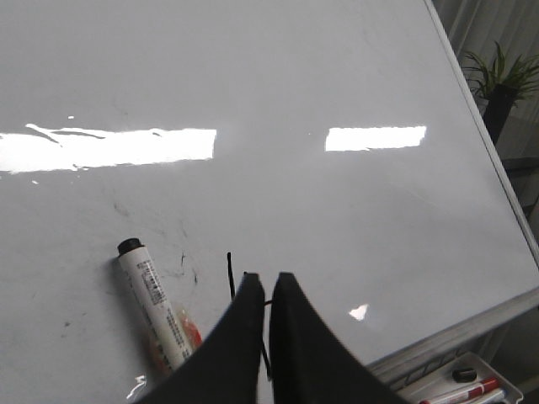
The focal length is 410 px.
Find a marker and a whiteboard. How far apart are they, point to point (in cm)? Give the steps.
Marker: pixel (136, 260), depth: about 23.6 cm
Whiteboard: pixel (392, 222), depth: about 40.3 cm
Gap in the image plane: about 19.4 cm
Depth gap = 40.3 - 23.6 = 16.7 cm
Straight-line distance = sqrt(gap in the image plane^2 + depth gap^2) = sqrt(19.4^2 + 16.7^2) = 25.6 cm
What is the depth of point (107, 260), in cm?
24.7
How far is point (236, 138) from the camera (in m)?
0.332
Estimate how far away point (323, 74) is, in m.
0.421
